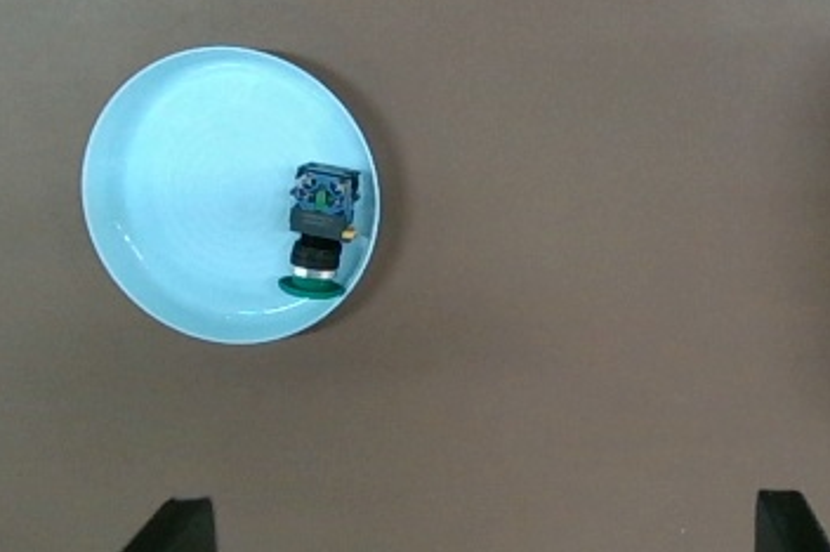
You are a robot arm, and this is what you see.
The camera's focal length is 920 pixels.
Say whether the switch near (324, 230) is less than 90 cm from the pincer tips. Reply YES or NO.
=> YES
